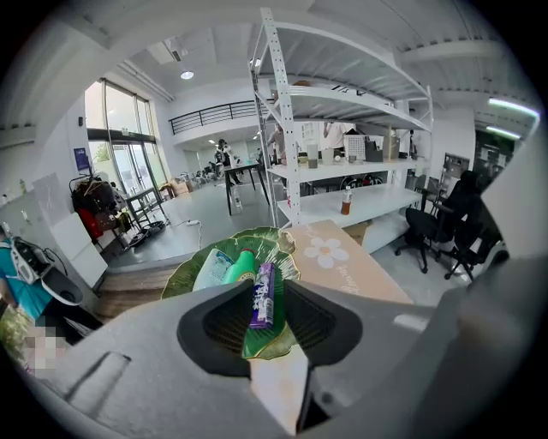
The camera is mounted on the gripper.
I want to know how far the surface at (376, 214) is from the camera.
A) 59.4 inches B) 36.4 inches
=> B
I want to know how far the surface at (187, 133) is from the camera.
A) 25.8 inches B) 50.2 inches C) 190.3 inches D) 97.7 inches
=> C
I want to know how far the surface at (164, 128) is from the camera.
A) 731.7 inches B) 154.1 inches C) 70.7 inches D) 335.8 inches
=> B
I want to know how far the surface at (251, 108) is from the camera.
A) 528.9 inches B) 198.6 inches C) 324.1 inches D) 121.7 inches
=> B
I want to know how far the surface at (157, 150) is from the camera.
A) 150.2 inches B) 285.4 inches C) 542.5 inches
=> A
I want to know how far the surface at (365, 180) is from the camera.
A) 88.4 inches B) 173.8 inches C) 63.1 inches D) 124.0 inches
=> C
